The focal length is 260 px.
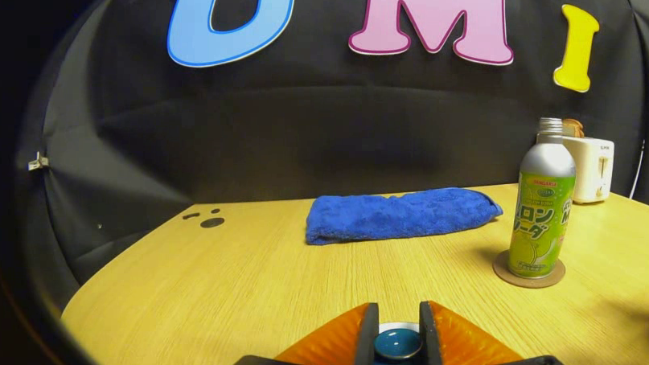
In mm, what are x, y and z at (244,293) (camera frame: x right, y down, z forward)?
(-105, 145, 277)

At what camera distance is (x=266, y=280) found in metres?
0.304

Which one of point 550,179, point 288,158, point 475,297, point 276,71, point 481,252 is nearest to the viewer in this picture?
point 550,179

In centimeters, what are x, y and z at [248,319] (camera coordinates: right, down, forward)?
(-9.0, 15.5, 22.6)

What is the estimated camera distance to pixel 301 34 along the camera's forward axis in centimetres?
43.4

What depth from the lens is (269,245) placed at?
414 mm

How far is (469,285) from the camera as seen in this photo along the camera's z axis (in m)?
0.230

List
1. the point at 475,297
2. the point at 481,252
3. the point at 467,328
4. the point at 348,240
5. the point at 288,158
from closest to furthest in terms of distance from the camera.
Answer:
the point at 467,328, the point at 475,297, the point at 481,252, the point at 348,240, the point at 288,158

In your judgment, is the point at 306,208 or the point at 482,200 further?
the point at 306,208

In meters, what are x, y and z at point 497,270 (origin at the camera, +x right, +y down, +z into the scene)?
(0.198, 0.121, 0.237)

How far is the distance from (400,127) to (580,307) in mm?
482

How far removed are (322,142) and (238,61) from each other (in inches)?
10.67

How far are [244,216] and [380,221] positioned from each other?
318 millimetres

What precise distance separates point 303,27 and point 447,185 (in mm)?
521

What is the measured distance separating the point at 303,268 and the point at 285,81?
1.270 ft

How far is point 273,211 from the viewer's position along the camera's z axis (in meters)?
0.580

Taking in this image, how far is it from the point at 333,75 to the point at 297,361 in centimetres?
50.5

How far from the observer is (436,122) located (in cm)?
50.1

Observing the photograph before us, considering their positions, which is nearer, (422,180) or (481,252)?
(481,252)

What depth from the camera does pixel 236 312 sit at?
239mm

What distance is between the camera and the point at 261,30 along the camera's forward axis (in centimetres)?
42.3

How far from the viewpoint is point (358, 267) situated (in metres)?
0.317

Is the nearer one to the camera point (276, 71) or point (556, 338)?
point (556, 338)
